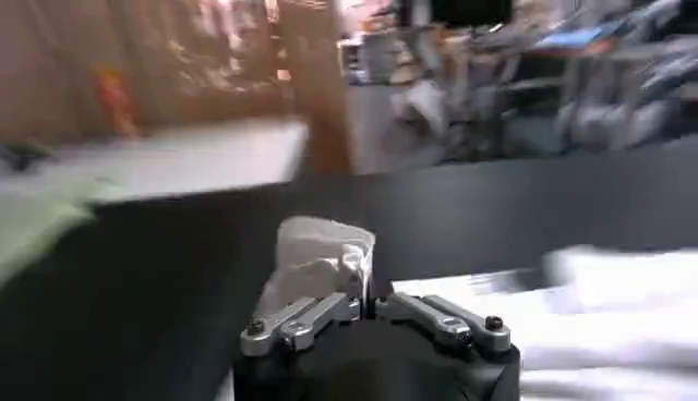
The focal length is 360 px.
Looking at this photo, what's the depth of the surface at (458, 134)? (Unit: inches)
Approx. 135.5 in.
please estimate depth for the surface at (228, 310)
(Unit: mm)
Approx. 358 mm.
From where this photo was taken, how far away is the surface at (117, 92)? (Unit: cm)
Approx. 113.9 cm.
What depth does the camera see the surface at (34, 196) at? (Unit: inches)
Approx. 27.9 in.
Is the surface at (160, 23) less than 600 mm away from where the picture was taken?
No.
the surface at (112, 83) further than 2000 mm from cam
No.
